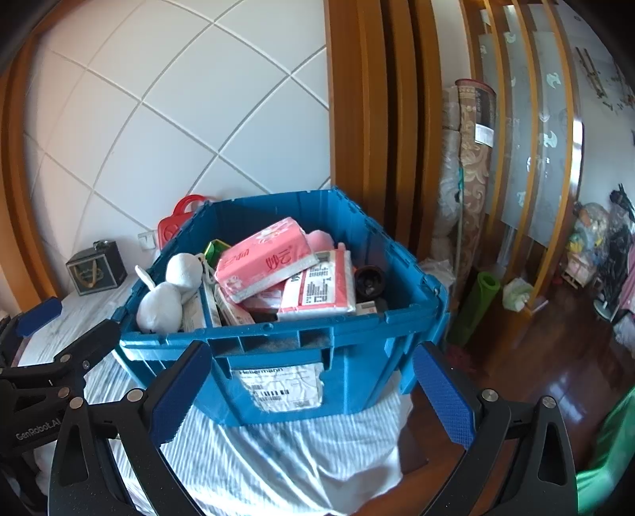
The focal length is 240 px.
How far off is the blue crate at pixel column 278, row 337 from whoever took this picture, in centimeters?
24.0 centimeters.
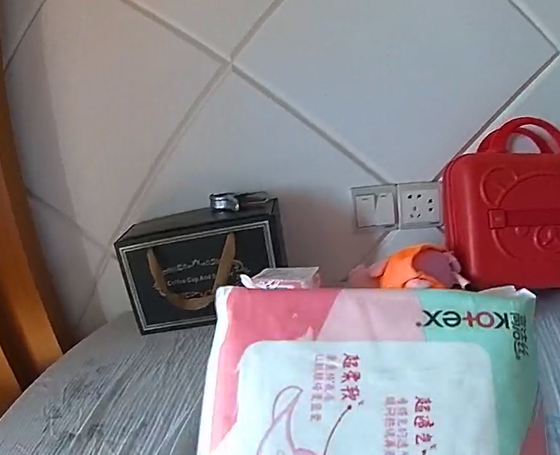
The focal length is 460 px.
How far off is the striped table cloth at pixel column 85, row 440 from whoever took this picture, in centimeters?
54.0 centimeters.
